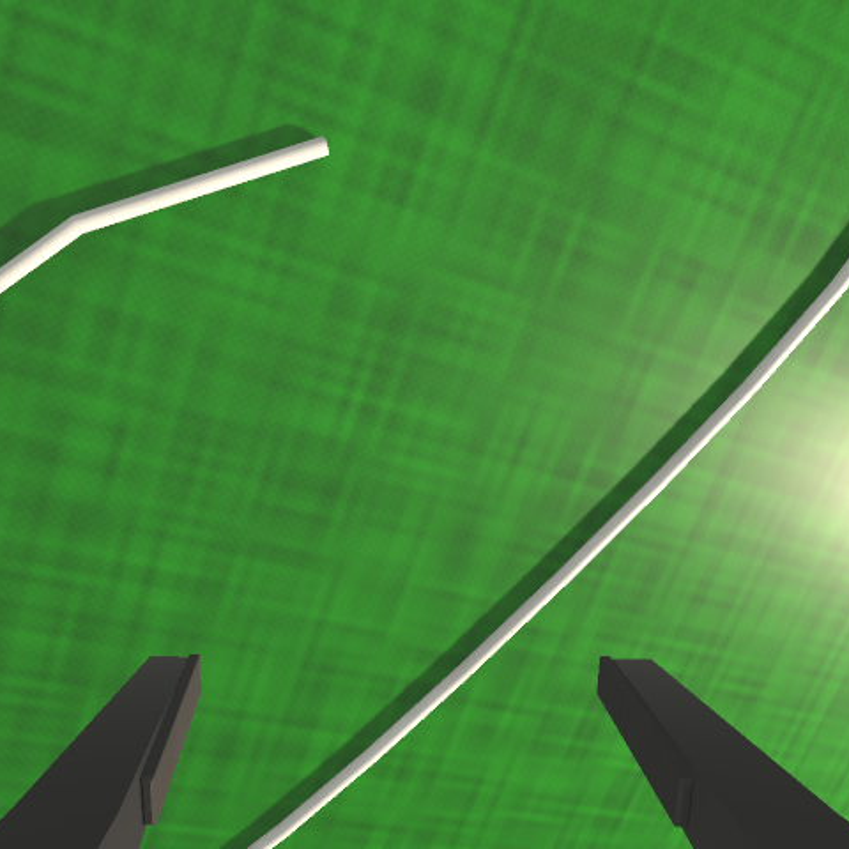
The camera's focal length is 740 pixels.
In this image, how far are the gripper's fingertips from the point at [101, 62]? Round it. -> ~5 inches
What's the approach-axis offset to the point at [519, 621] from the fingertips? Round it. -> ~3 inches
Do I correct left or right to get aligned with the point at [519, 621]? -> right
